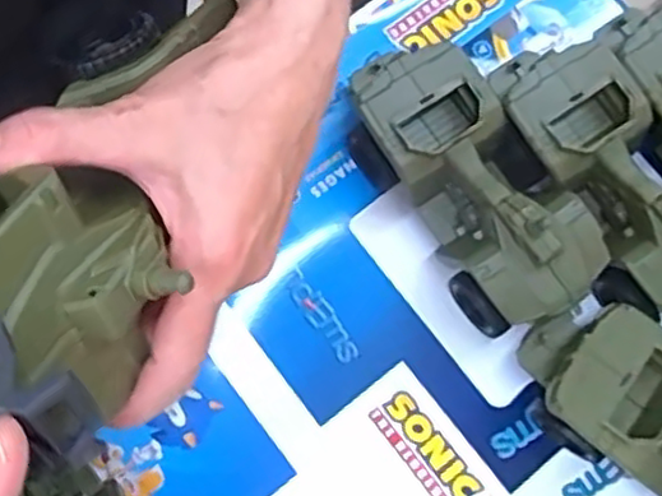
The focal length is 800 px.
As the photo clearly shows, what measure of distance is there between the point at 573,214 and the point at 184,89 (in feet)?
1.044

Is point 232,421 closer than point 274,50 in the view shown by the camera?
No

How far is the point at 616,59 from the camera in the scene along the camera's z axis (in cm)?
52.5

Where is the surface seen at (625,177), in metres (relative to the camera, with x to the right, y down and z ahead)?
(0.173, -0.044, 0.515)

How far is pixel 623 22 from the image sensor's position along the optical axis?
1.838 ft

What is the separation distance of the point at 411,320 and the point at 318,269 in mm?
69

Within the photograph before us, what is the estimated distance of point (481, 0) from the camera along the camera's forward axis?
0.586 m

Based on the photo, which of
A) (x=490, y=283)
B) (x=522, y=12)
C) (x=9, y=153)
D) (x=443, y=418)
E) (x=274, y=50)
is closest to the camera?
(x=9, y=153)

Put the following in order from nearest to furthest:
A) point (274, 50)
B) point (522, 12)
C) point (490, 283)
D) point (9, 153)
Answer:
point (9, 153) → point (274, 50) → point (490, 283) → point (522, 12)

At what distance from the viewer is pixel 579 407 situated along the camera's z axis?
0.485 meters

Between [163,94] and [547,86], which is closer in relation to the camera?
[163,94]

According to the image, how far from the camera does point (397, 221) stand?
54.6 cm

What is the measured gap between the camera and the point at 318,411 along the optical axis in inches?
20.64

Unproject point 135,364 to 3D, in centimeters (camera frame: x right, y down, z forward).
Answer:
(-6.4, 3.8, 25.5)

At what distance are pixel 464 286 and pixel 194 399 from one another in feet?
0.597

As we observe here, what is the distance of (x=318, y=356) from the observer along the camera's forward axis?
53.0cm

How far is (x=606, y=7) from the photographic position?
60.2cm

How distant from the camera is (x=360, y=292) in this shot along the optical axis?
0.541m

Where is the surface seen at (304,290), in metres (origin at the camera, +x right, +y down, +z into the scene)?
(-0.020, 0.027, 0.533)

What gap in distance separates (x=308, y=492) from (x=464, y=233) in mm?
189

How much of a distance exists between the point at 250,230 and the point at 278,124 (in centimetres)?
3.5

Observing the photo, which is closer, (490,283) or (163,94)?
(163,94)

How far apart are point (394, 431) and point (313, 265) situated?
0.381 ft
